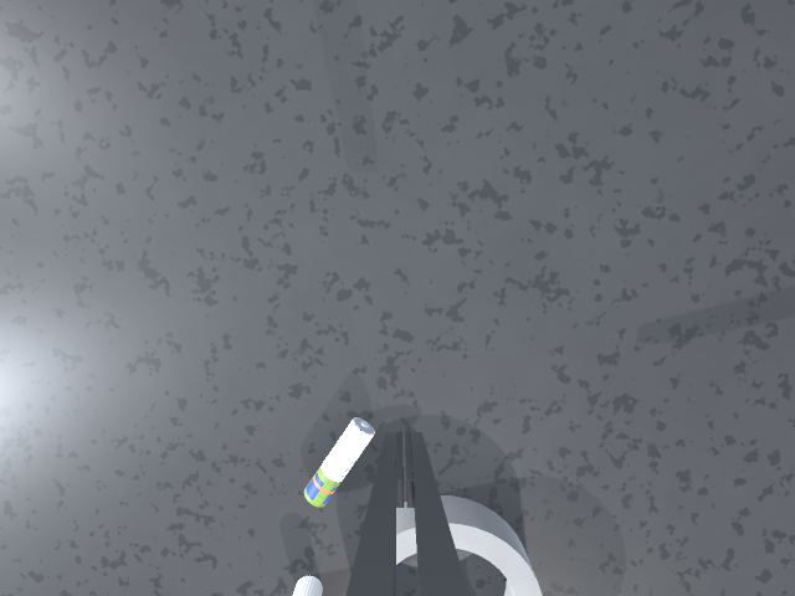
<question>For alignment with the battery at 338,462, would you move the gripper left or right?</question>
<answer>Left!</answer>
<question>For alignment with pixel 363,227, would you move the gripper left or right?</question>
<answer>Left!</answer>
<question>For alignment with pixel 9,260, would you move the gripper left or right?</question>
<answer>Left!</answer>
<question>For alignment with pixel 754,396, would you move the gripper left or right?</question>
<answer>Right!</answer>
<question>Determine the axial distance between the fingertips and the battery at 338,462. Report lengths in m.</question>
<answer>Roughly 0.044 m.</answer>
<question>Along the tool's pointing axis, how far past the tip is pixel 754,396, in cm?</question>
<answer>Approximately 5.5 cm.</answer>
